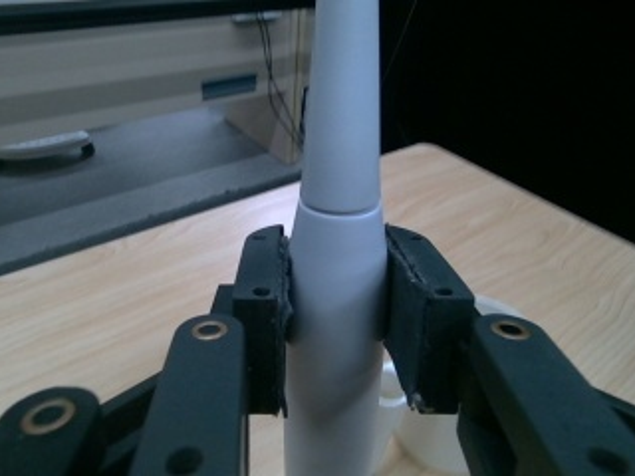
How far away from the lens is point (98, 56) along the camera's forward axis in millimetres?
1166

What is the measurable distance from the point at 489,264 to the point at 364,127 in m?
0.425

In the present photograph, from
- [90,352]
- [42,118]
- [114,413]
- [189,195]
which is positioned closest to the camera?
[114,413]

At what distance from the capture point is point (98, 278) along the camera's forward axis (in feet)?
1.316

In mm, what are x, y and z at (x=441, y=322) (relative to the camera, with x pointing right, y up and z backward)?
(22, -15, -77)

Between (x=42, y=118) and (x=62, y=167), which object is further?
(x=62, y=167)

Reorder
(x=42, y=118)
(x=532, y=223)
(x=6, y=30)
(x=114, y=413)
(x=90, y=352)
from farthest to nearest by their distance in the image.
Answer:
(x=42, y=118) → (x=6, y=30) → (x=532, y=223) → (x=90, y=352) → (x=114, y=413)

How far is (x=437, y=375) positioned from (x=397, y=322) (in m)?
0.015

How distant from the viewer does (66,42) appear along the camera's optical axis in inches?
43.30

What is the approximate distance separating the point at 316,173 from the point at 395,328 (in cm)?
3.7

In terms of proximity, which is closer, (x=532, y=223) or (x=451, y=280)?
(x=451, y=280)

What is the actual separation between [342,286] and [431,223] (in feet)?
1.483

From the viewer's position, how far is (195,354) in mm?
64

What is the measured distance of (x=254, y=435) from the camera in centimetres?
29.8

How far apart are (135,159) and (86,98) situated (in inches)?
22.82

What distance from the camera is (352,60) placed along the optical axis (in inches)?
3.16

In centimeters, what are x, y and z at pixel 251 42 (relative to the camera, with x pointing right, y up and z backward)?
(-22.6, 66.0, -143.7)

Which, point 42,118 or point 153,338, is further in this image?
point 42,118

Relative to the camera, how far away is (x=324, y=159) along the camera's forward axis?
86mm

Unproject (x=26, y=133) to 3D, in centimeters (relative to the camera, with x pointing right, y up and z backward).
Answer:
(-82.3, 29.6, -115.8)

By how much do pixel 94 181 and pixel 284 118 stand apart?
2.580 feet

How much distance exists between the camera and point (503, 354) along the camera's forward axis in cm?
6.6

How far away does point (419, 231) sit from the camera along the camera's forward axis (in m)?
0.506
